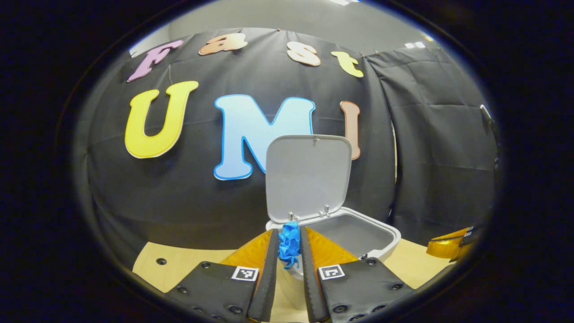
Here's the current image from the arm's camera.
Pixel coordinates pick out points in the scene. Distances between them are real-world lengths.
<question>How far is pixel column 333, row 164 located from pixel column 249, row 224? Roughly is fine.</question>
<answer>0.39 m</answer>
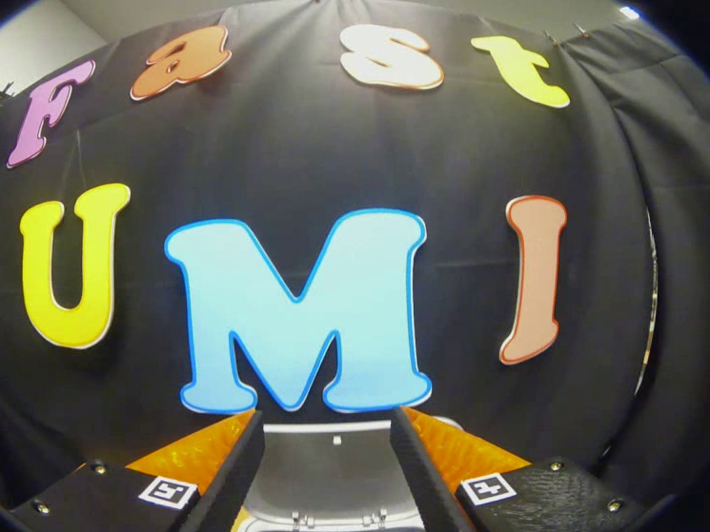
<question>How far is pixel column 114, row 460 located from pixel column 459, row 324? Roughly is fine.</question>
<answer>0.64 m</answer>
